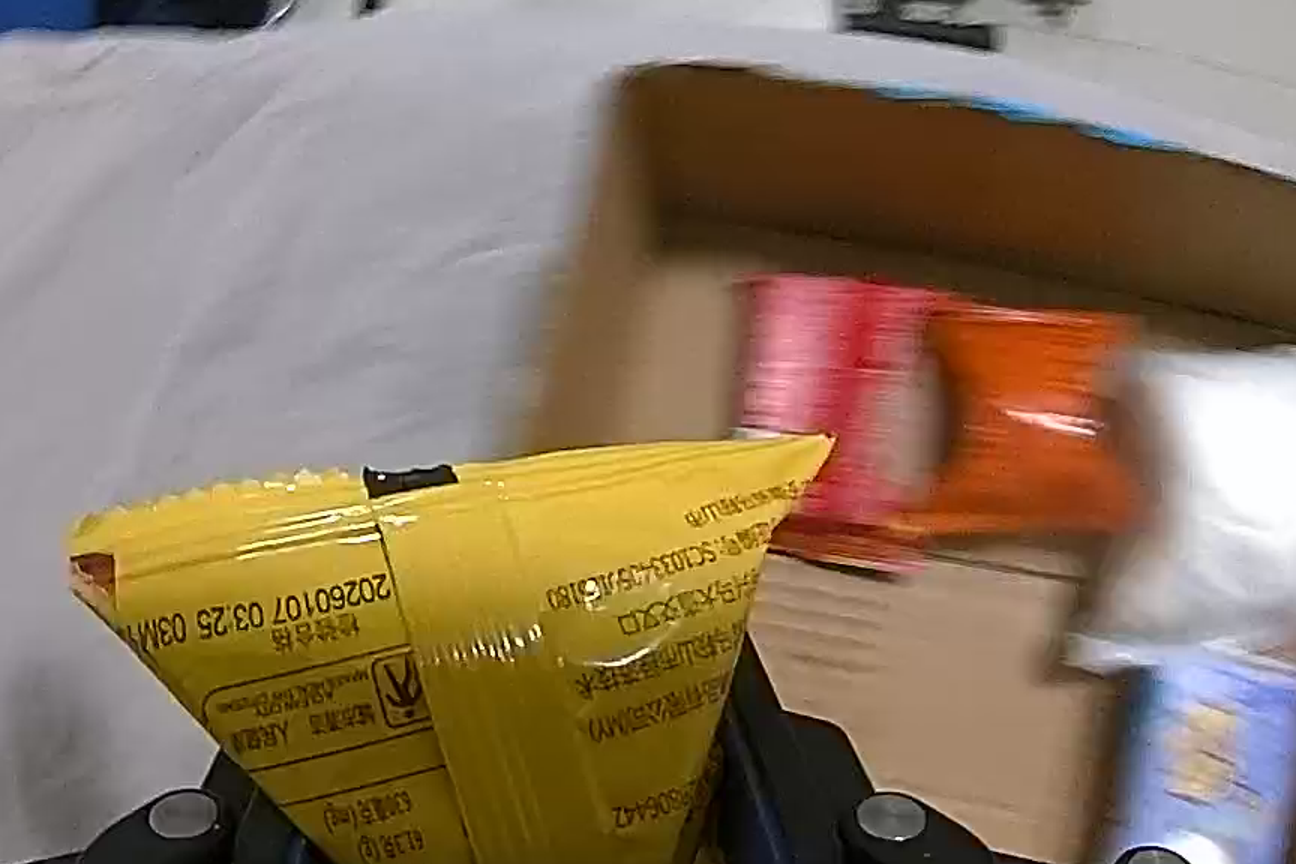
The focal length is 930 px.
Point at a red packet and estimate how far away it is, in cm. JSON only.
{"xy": [836, 348], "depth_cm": 31.3}
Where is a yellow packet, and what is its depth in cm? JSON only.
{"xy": [477, 686], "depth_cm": 8.0}
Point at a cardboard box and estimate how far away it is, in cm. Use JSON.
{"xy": [728, 171], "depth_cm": 32.5}
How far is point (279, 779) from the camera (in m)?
0.079
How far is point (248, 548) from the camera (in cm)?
7.9
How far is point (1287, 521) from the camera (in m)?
0.238
